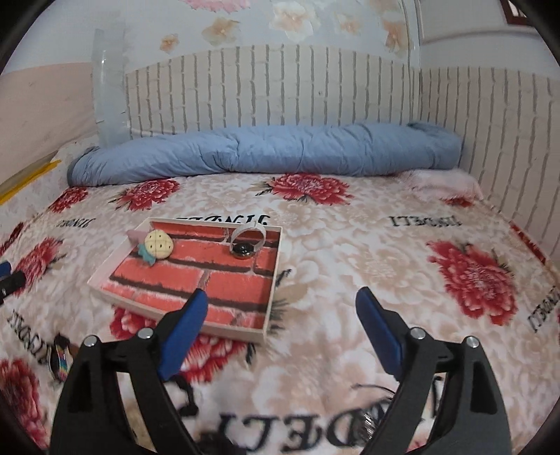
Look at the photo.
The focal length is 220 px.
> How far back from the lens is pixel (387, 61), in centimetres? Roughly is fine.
85
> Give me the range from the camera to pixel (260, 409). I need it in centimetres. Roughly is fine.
18
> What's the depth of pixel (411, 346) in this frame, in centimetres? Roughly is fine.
6
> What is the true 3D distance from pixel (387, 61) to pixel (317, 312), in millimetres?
1361
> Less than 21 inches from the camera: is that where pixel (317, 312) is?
Yes.
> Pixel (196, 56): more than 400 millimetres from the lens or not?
Yes.
